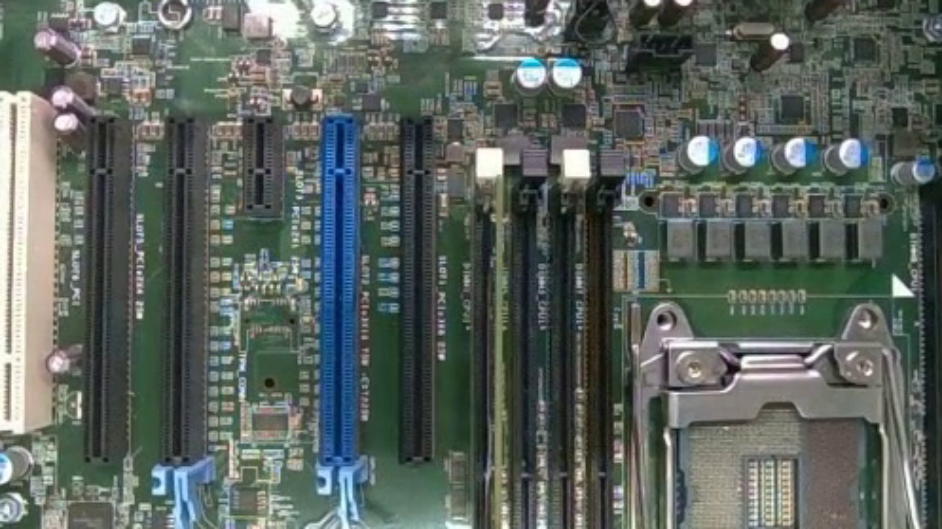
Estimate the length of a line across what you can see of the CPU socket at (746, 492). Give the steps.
Real size ≈ 7.7 cm
Opposite edges: (632, 492), (916, 492)
Apparent size = 916 - 632 = 284 px
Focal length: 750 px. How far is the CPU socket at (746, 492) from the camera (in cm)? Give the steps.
Distance from the camera = focal length × real size / apparent size = 750 × 7.7 / 284 = 20.3 cm
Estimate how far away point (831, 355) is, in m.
0.20
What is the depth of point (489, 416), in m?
0.20
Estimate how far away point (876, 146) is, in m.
0.21
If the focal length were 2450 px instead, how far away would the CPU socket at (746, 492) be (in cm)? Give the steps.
Distance from the camera = focal length × real size / apparent size = 2450 × 7.7 / 284 = 66.4 cm
